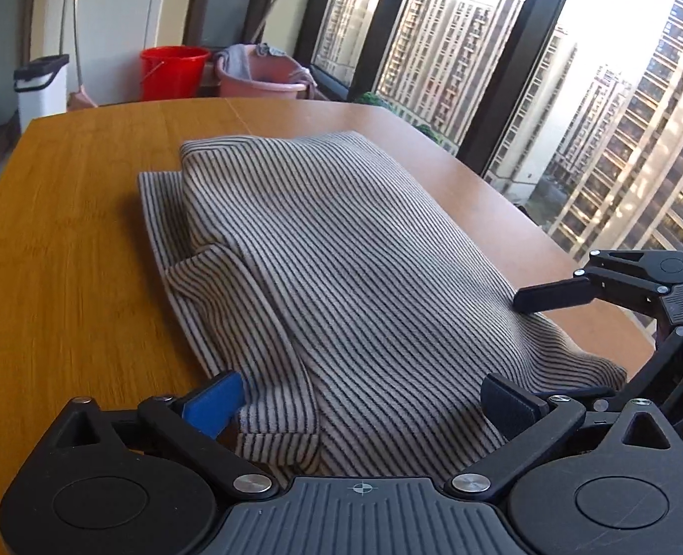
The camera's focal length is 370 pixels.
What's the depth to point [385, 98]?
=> 138.0 cm from the camera.
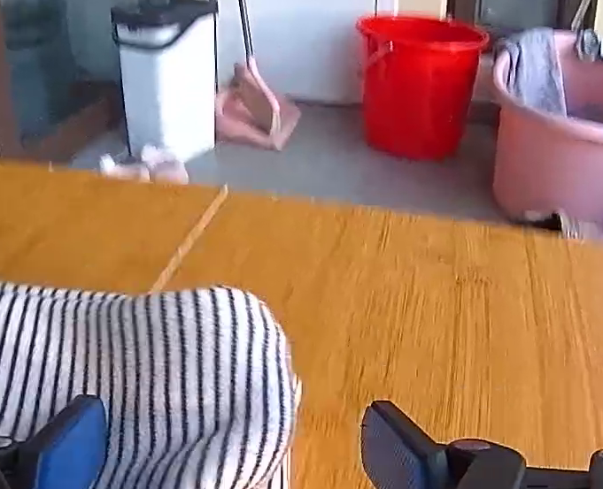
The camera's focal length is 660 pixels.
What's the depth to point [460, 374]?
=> 26.5 cm from the camera.
